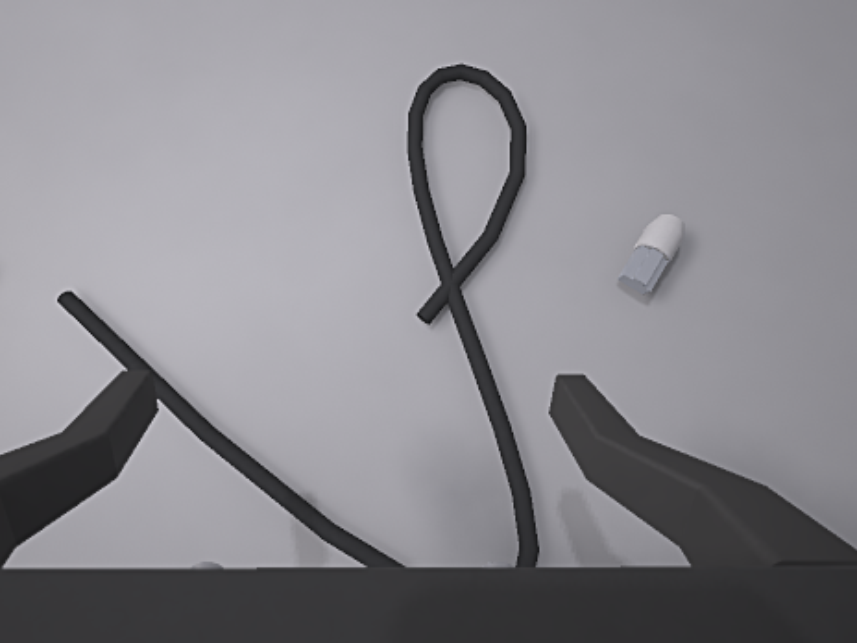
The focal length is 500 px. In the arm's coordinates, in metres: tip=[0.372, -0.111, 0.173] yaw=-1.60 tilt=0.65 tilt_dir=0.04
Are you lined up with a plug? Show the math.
Plug: at (652, 254)
Going straight down, the gripper lands at: (368, 403)
Gap right in the image: about 0.111 m
Gap up in the image: about 0.057 m
Image right, in the arm's axes = (cos(yaw), sin(yaw)) = (cos(-1.60), sin(-1.60)) = (-0.029, -1.000)
Image up, in the arm's axes = (-sin(yaw), cos(yaw)) = (1.000, -0.029)
Move = gap right * image right + gap up * image up = 0.111 * (-0.029, -1.000) + 0.057 * (1.000, -0.029) = (0.054, -0.113) m
New position = tip + move = (0.372, -0.111) + (0.054, -0.113) = (0.426, -0.224) m
Distance to move = sqrt(0.054^2 + (-0.113)^2) = 0.125 m
Lined up (within 0.02 m)? 0.125 >= 0.02, so no
